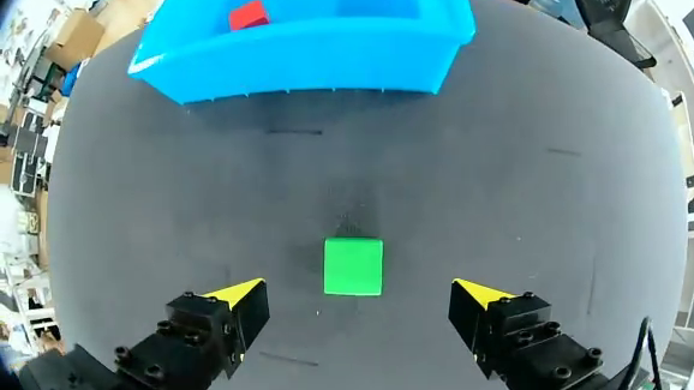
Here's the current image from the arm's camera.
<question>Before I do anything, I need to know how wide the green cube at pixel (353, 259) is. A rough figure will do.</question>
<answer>3cm.</answer>
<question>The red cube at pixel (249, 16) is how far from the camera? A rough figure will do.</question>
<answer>14cm.</answer>
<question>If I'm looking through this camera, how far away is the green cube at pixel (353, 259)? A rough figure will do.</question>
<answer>12cm.</answer>
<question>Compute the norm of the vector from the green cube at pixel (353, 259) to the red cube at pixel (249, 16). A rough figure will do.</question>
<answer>19cm.</answer>
